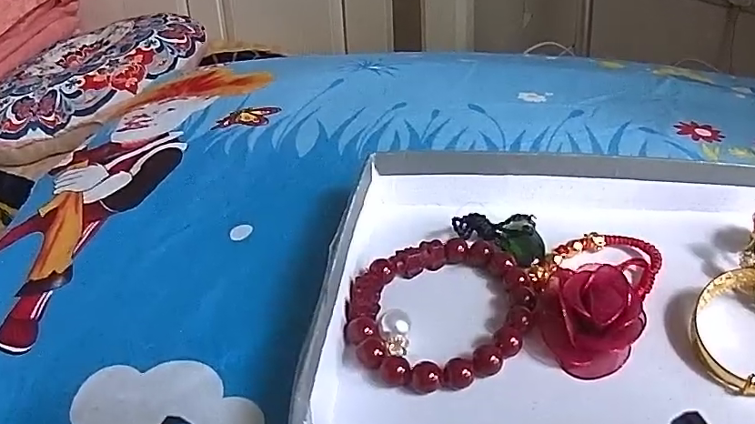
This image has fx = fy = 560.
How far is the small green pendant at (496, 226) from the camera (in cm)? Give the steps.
Real size ~ 3.9 cm
Edge pixels: (468, 214), (545, 248)
Apparent size = sqrt((545 - 468)**2 + (248 - 214)**2) = 84 px
Distance from the camera = focal length * real size / apparent size = 560 * 3.9 / 84 = 26.0 cm
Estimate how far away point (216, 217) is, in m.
0.295
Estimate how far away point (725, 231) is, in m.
0.267
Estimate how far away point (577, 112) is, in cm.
38.9
